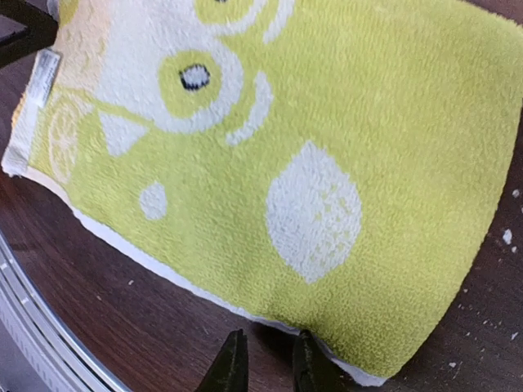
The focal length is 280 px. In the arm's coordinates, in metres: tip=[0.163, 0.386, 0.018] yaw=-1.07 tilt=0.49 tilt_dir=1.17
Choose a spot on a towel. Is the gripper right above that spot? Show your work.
Towel: pixel (297, 158)
Going straight down, the gripper lands at: (276, 332)
Gap right in the picture ≈ 0.011 m
Gap up in the picture ≈ 0.064 m
Picture right, in the arm's axes = (cos(yaw), sin(yaw)) = (cos(-1.07), sin(-1.07)) = (0.480, -0.877)
Picture up, in the arm's axes = (-sin(yaw), cos(yaw)) = (0.877, 0.480)
Move = gap right * picture right + gap up * picture up = 0.011 * (0.480, -0.877) + 0.064 * (0.877, 0.480) = (0.061, 0.021) m
New position = tip + move = (0.163, 0.386) + (0.061, 0.021) = (0.224, 0.407) m
Length of the move = sqrt(0.061^2 + 0.021^2) = 0.065 m
Lined up (within 0.02 m)? 0.065 >= 0.02, so no
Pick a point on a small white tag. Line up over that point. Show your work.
Small white tag: pixel (47, 60)
Going straight down, the gripper lands at: (276, 332)
Gap right in the picture ≈ -0.124 m
Gap up in the picture ≈ 0.132 m
Picture right, in the arm's axes = (cos(yaw), sin(yaw)) = (cos(-1.07), sin(-1.07)) = (0.480, -0.877)
Picture up, in the arm's axes = (-sin(yaw), cos(yaw)) = (0.877, 0.480)
Move = gap right * picture right + gap up * picture up = -0.124 * (0.480, -0.877) + 0.132 * (0.877, 0.480) = (0.056, 0.172) m
New position = tip + move = (0.163, 0.386) + (0.056, 0.172) = (0.219, 0.558) m
Length of the move = sqrt(0.056^2 + 0.172^2) = 0.181 m
Lined up to begin with (within 0.02 m)? 0.181 >= 0.02, so no
